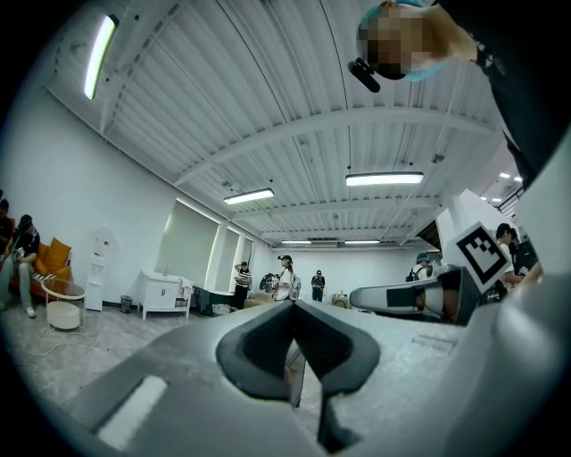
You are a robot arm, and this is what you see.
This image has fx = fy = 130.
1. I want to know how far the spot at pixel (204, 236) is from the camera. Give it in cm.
329.7cm, roughly.
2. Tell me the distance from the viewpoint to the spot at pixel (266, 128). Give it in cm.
It's about 143.4cm away.
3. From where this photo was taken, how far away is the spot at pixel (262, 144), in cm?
Somewhere near 146.6cm.
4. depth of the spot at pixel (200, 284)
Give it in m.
It's roughly 3.056m from the lens.
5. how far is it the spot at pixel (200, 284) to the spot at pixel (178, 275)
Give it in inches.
Roughly 26.8in.
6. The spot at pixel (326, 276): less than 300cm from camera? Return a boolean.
False
